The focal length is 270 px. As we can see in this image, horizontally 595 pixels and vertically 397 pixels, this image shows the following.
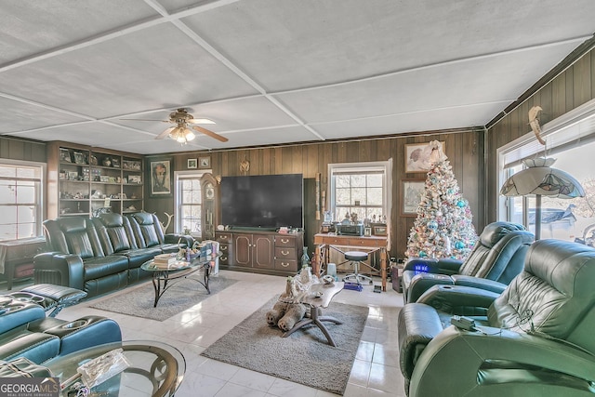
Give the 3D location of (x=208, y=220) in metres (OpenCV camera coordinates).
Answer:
(-1.88, 0.47, 5.75)

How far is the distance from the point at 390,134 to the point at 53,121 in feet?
16.6

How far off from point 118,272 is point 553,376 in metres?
4.85

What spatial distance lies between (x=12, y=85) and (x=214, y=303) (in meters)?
3.09

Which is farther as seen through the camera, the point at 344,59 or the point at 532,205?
the point at 532,205

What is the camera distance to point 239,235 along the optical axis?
17.3 ft

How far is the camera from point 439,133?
446cm

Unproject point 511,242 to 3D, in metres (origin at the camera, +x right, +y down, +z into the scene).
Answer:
(1.90, 0.39, 2.41)

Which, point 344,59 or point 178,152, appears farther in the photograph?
point 178,152

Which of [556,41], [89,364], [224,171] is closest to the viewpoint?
[89,364]

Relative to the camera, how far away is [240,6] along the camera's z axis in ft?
4.84

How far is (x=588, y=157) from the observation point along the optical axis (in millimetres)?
2156

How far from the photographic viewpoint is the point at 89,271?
3.69 meters

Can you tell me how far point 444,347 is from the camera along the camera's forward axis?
1.32 metres

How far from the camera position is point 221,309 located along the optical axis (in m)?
3.40

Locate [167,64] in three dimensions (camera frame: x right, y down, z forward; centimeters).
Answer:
(-102, -105, 213)

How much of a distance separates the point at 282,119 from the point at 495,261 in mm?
2889

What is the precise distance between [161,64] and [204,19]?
0.74 meters

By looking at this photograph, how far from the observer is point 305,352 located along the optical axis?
2.43 meters

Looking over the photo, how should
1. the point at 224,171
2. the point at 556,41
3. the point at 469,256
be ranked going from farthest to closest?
the point at 224,171, the point at 469,256, the point at 556,41

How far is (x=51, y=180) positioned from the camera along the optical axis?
198 inches

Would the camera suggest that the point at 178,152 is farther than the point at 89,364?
Yes

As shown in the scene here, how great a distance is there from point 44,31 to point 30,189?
468cm
